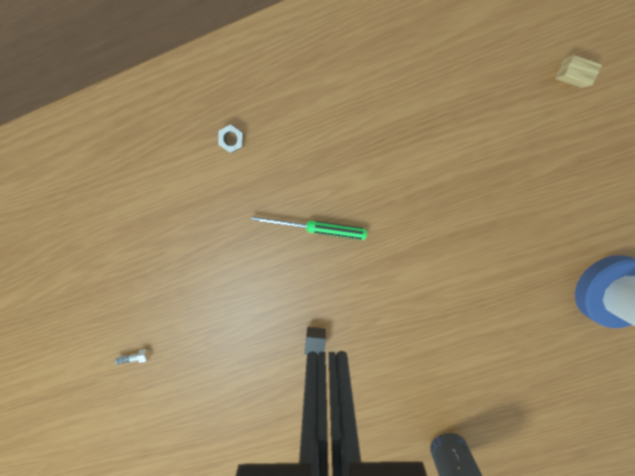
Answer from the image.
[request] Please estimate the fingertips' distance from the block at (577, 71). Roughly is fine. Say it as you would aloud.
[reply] Forty-one centimetres
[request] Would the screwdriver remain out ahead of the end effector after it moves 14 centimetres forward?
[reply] Yes
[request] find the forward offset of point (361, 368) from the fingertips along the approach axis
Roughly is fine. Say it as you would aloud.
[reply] Twenty-nine centimetres
